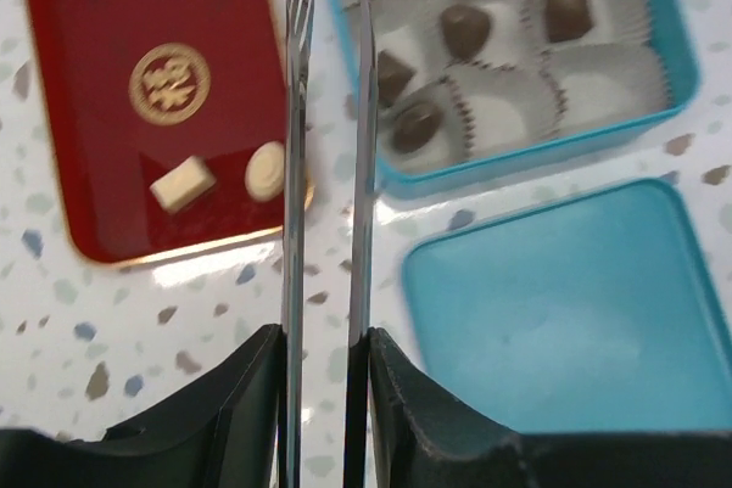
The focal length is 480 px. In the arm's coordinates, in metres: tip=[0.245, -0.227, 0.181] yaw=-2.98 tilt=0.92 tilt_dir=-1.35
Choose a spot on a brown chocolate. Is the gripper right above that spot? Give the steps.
Brown chocolate: at (568, 12)
Spot straight below the gripper: (353, 316)
Error right in the picture ~ 0.138 m
Error up in the picture ~ 0.192 m
Picture right, in the arm's axes = (cos(yaw), sin(yaw)) = (cos(-2.98), sin(-2.98)) = (-0.987, -0.161)
Picture up, in the arm's axes = (-sin(yaw), cos(yaw)) = (0.161, -0.987)
Move = error right * picture right + error up * picture up = 0.138 * (-0.987, -0.161) + 0.192 * (0.161, -0.987) = (-0.105, -0.212) m
New position = tip + move = (0.245, -0.227) + (-0.105, -0.212) = (0.140, -0.439) m
Length of the move = sqrt((-0.105)**2 + (-0.212)**2) = 0.237 m
Lined up (within 0.02 m)? 0.237 >= 0.02, so no
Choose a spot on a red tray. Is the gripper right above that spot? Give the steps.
Red tray: at (160, 54)
Spot straight below the gripper: (353, 316)
Error right in the picture ~ -0.136 m
Error up in the picture ~ 0.182 m
Picture right, in the arm's axes = (cos(yaw), sin(yaw)) = (cos(-2.98), sin(-2.98)) = (-0.987, -0.161)
Picture up, in the arm's axes = (-sin(yaw), cos(yaw)) = (0.161, -0.987)
Move = error right * picture right + error up * picture up = -0.136 * (-0.987, -0.161) + 0.182 * (0.161, -0.987) = (0.164, -0.158) m
New position = tip + move = (0.245, -0.227) + (0.164, -0.158) = (0.409, -0.385) m
Length of the move = sqrt(0.164**2 + (-0.158)**2) = 0.228 m
Lined up (within 0.02 m)? 0.228 >= 0.02, so no
